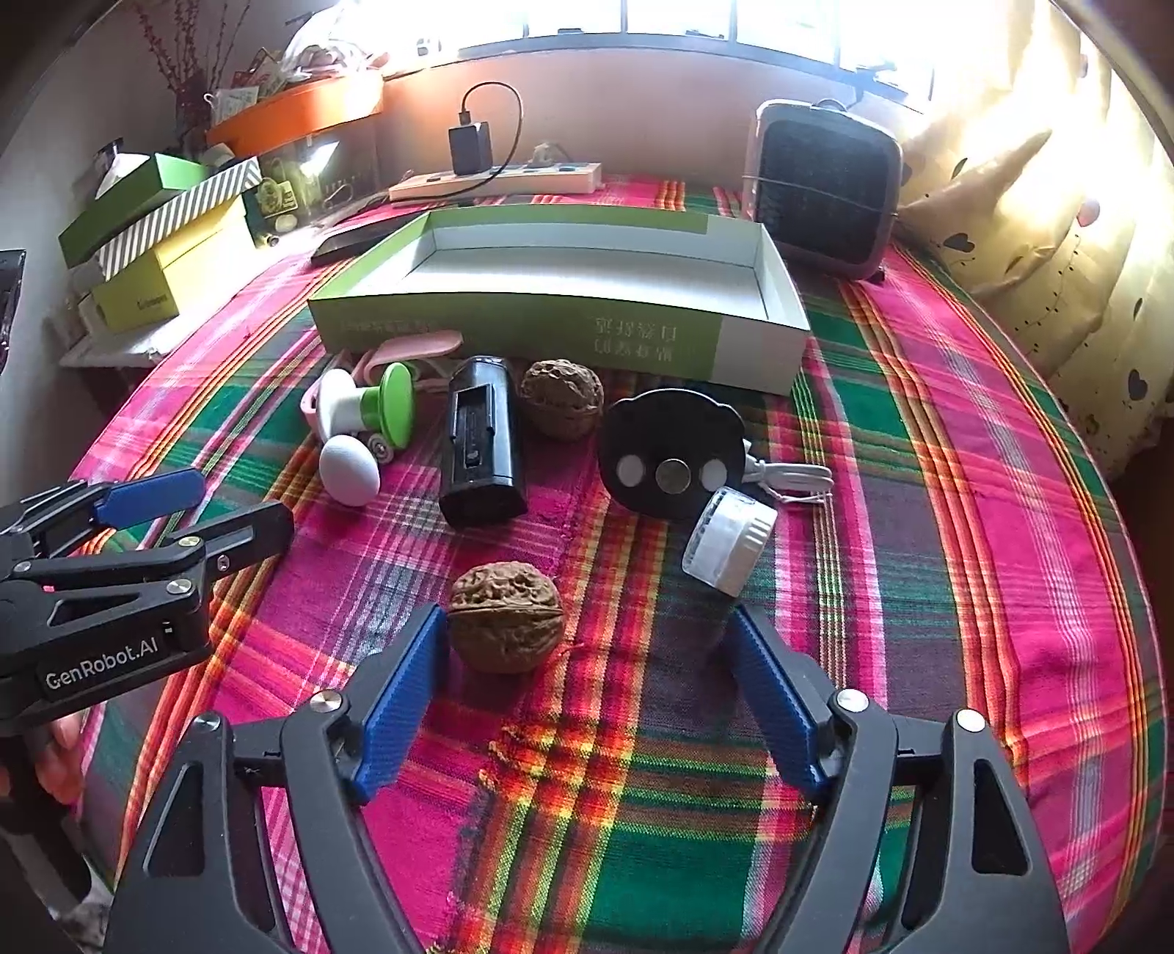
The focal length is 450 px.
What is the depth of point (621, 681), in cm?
11.2
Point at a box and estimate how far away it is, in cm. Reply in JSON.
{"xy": [417, 279], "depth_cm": 26.4}
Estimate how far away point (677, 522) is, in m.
0.14
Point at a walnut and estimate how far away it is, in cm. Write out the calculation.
Pixel: (503, 607)
Endpoints: (449, 620), (562, 615)
Span in the image = √((562 − 449)² + (620 − 615)²) = 113 px
Actual span ≈ 2.8 cm
Depth = focal length × actual span ÷ span in the image = 450 × 2.8 ÷ 113 = 11.2 cm
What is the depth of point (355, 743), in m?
0.06
